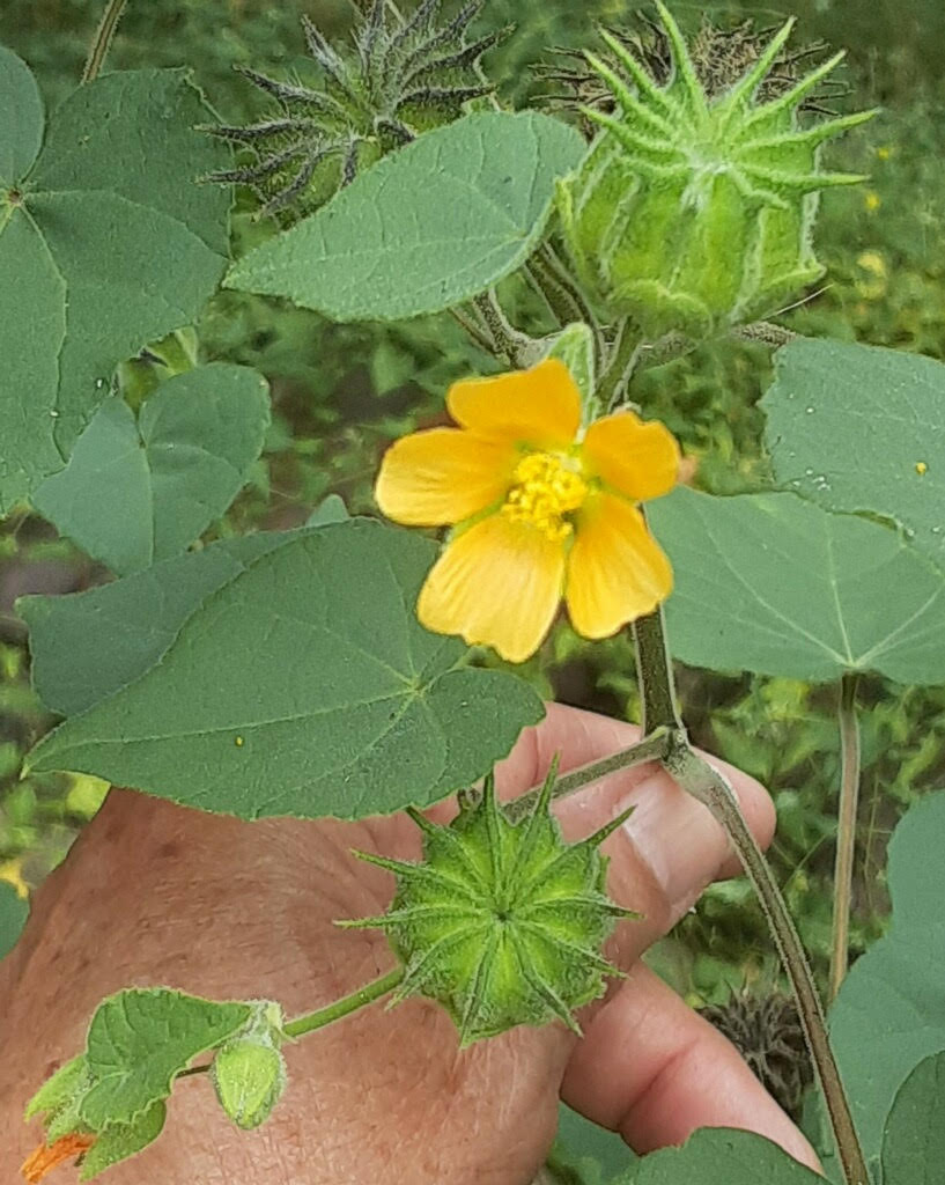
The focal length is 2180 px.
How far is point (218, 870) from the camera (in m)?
0.281
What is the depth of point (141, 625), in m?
0.274
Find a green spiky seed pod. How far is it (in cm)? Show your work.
Pixel: (501, 917)
Edges: (415, 811), (575, 1030)
Size in pixels = √((575 − 415)² + (1030 − 811)²) = 271 px
True size ≈ 2.9 cm
Depth = focal length × true size / size in pixels = 2180 × 2.9 / 271 = 23.3 cm
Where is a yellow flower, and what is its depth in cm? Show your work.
Pixel: (532, 510)
Edges: (435, 428), (650, 610)
Size in pixels = √((650 − 435)² + (610 − 428)²) = 282 px
True size ≈ 2.9 cm
Depth = focal length × true size / size in pixels = 2180 × 2.9 / 282 = 22.4 cm
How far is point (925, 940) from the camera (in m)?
0.286
